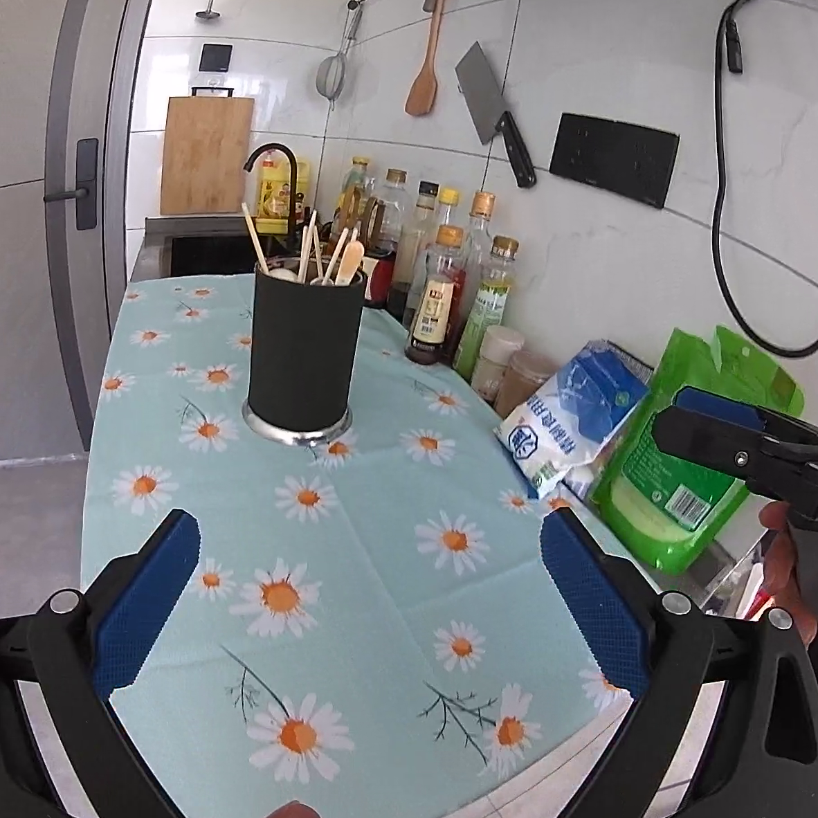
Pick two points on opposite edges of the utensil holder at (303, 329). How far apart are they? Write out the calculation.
Actual span ≈ 9.8 cm
Edges: (251, 351), (353, 360)
Span in the image = √((353 − 251)² + (360 − 351)²) = 102 px
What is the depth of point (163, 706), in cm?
18.4
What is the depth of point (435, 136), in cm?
66.9
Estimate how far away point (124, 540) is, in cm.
28.0
